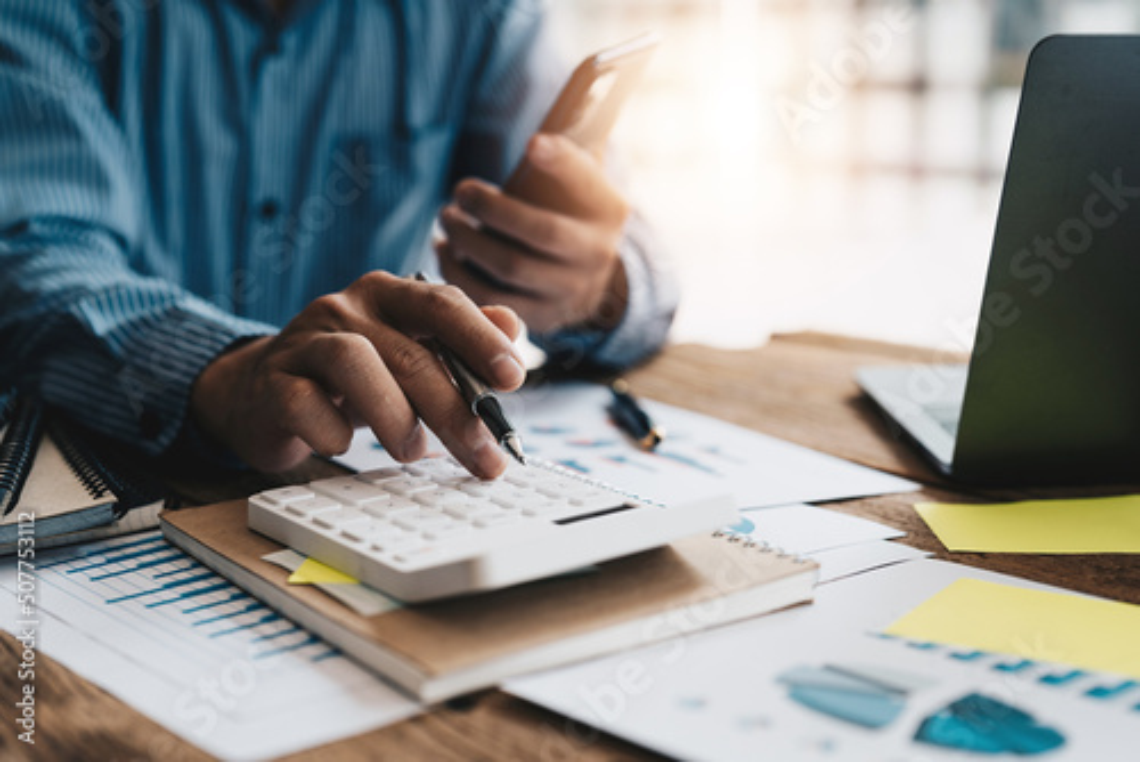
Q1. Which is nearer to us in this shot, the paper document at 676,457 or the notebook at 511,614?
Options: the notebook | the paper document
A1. the notebook

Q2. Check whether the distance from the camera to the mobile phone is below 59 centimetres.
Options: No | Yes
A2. No

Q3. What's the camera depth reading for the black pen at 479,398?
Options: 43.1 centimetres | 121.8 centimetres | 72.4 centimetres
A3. 72.4 centimetres

